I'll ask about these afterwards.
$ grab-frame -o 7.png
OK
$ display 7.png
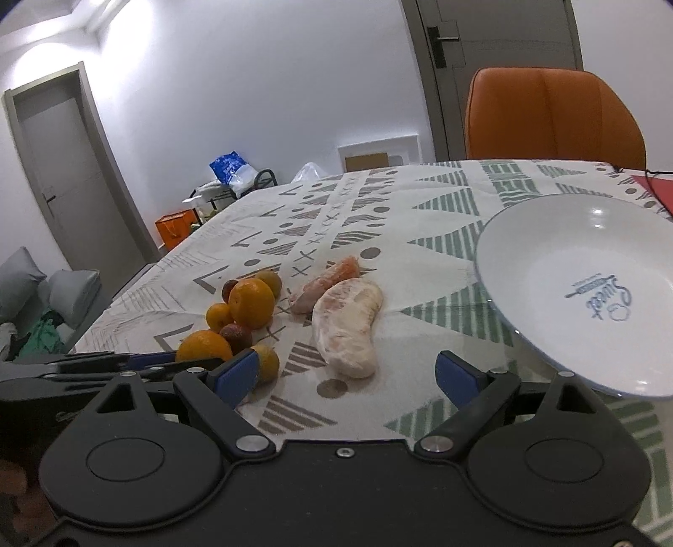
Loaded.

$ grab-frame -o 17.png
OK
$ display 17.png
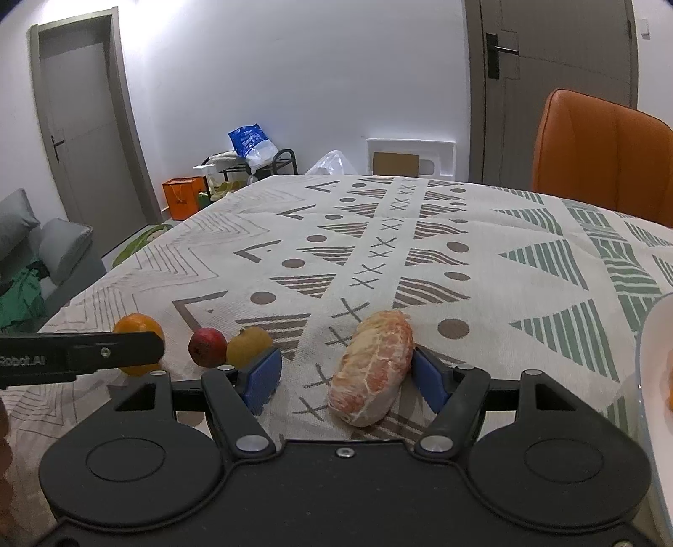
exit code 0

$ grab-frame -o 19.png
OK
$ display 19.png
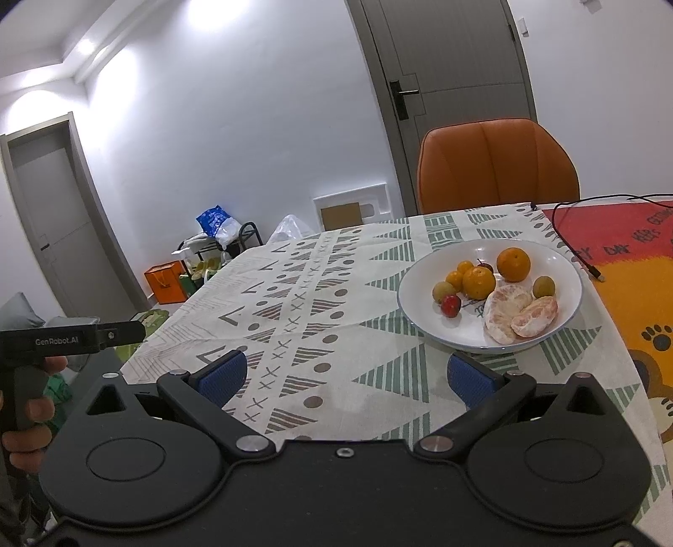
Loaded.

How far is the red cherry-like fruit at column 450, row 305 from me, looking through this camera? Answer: 32.0 cm
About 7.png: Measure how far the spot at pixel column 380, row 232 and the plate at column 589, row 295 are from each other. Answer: 19.9 cm
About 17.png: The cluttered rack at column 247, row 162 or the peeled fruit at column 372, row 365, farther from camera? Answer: the cluttered rack
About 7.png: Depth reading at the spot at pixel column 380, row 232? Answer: 30.4 cm
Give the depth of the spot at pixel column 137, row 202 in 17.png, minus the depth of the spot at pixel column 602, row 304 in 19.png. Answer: 198.8 cm
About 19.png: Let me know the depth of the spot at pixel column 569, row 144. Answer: 108.3 cm
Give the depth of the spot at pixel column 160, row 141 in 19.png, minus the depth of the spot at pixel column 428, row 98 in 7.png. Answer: 50.3 cm
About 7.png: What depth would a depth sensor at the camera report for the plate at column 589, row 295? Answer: 17.0 cm
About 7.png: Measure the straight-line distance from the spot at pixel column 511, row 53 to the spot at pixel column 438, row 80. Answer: 42.1 cm
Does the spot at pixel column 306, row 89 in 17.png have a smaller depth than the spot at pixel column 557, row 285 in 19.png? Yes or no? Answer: no
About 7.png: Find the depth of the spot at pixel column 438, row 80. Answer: 129.6 cm
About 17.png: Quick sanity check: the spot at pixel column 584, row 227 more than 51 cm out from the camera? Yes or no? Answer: no
